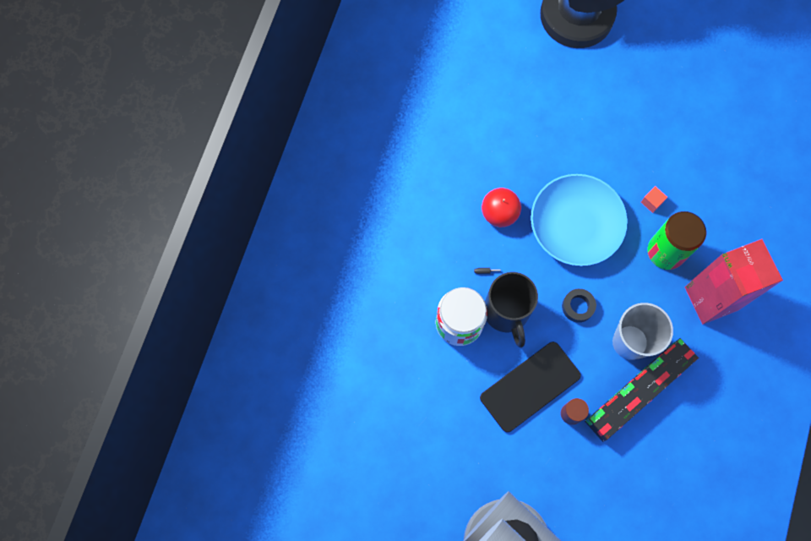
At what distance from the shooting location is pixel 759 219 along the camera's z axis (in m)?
1.72

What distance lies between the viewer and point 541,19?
1806 millimetres

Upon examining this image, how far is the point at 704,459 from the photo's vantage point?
5.281 feet

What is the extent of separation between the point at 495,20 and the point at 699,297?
0.61 metres

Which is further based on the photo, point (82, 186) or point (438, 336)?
point (82, 186)

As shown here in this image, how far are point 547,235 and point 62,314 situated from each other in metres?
1.29

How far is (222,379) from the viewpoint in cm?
163.3

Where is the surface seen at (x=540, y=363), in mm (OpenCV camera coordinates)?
(221, 152, 1639)

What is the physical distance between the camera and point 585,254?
66.36 inches

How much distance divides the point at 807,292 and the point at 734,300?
252mm

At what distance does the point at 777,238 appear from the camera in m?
1.71

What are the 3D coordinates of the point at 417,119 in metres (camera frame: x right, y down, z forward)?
(0.022, -0.265, 1.758)

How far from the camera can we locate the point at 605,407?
1.59 metres

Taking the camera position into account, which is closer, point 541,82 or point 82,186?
point 541,82

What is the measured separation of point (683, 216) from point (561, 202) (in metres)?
0.22

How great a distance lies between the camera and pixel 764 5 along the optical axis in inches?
71.89

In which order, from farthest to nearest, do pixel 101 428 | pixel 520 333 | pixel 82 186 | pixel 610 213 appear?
pixel 82 186 → pixel 610 213 → pixel 520 333 → pixel 101 428
